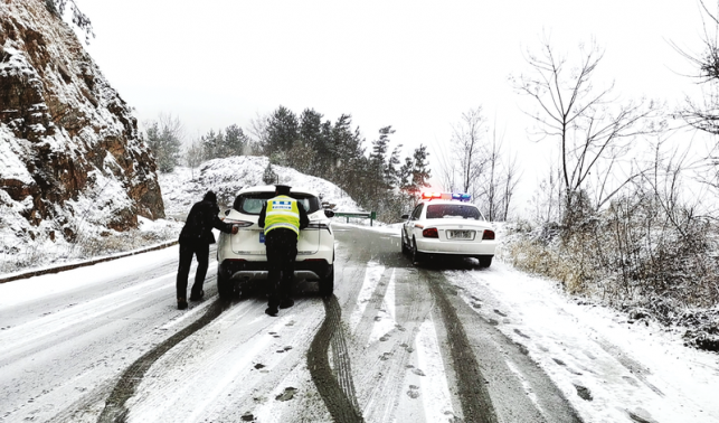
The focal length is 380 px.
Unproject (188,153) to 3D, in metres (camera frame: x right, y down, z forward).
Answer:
(-34.50, -11.61, 76.94)

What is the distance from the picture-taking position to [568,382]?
3.20 m

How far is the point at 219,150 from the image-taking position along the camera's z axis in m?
64.2

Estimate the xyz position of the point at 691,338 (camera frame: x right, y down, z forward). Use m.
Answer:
(3.65, 1.40, 4.20)

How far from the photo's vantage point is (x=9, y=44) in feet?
35.3

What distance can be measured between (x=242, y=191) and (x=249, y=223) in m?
0.73

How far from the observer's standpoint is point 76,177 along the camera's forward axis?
38.3 ft

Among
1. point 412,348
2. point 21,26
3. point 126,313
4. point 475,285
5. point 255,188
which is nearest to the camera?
point 412,348

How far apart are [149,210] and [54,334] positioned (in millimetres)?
13943

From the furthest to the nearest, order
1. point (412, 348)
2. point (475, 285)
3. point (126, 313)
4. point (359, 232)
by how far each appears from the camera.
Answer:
point (359, 232)
point (475, 285)
point (126, 313)
point (412, 348)

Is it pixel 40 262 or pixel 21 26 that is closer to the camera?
pixel 40 262

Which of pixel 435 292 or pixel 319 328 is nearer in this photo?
pixel 319 328

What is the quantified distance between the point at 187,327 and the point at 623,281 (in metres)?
6.84

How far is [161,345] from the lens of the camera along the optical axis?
12.4ft

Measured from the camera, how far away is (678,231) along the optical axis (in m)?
7.04

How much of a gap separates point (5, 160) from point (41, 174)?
1.01 meters

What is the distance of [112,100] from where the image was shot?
54.2ft

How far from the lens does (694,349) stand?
400cm

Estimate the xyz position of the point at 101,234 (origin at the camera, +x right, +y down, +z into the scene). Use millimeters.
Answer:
(-7817, 694, 11547)

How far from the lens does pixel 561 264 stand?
8.19 m

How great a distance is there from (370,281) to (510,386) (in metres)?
4.20

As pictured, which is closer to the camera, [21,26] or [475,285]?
[475,285]

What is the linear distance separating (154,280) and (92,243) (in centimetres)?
366
